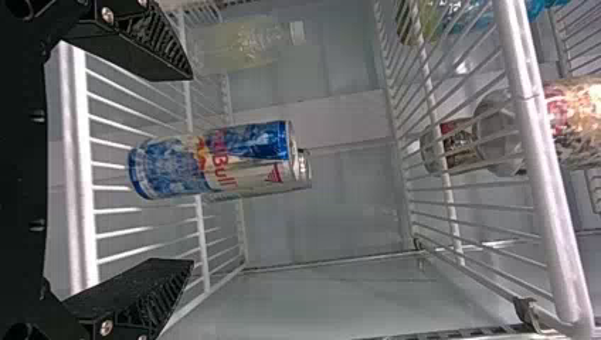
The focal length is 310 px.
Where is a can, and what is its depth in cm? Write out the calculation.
Location: (220, 160)
Edges: (208, 131), (217, 191)
Apparent size = √((217 - 208)² + (191 - 131)²) = 61 px
Physical size ≈ 4.9 cm
Distance = focal length × physical size / apparent size = 310 × 4.9 / 61 = 24.9 cm
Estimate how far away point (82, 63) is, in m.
0.211
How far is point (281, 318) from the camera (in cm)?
28.0
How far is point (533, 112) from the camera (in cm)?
16.8
